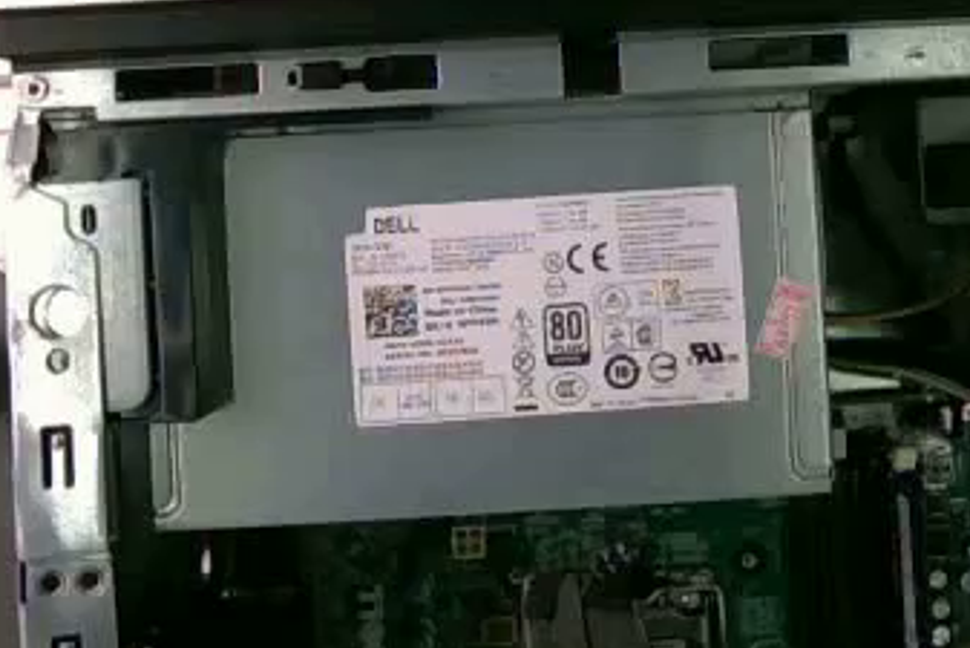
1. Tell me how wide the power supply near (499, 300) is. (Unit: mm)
106mm
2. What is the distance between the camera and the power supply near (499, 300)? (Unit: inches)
8.8in
